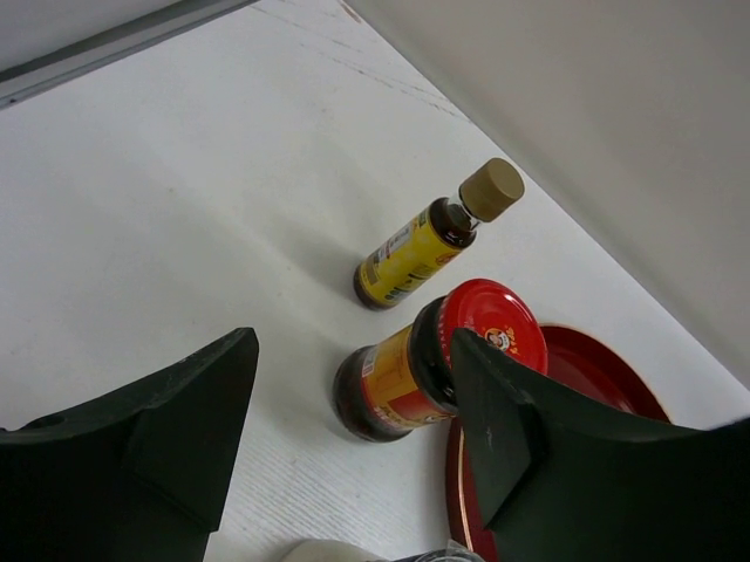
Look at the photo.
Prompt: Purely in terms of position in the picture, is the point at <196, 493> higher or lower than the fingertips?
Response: Lower.

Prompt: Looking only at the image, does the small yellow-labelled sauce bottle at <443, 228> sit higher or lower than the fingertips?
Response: Higher.

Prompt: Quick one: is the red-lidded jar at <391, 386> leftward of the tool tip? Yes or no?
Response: No.

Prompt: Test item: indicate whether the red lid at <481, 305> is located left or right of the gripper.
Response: Right.

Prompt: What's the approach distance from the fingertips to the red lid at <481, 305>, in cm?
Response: Approx. 5.5 cm.

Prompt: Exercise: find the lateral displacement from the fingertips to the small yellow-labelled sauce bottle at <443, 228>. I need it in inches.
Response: Right 2.1 in.

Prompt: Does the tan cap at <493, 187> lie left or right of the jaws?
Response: Right.

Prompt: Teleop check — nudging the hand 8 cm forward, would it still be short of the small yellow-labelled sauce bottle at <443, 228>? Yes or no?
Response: Yes.

